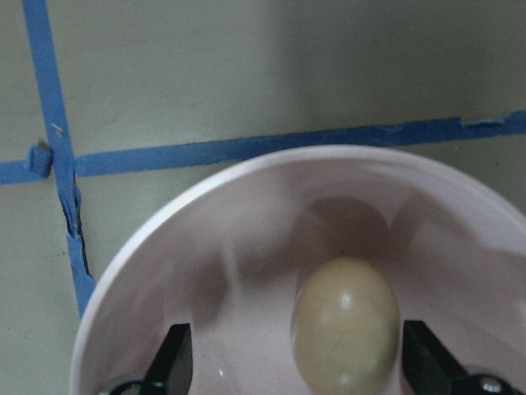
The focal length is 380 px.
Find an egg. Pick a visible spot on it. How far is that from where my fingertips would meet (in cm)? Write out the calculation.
Where the fingertips would meet: at (294, 335), depth ≈ 16.0 cm
Egg: at (346, 317), depth ≈ 14.1 cm
Forward = object depth - fingertip depth = 14.1 - 16.0 = -1.9 cm
Right of the fingertips ≈ 1.8 cm
Down from the fingertips ≈ -1.4 cm
Distance = √(forward² + right² + down²) = √((-1.9)² + 1.8² + (-1.4)²) = 3.0 cm
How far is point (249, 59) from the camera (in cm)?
16.0
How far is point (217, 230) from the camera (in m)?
0.152
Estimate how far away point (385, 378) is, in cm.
14.5
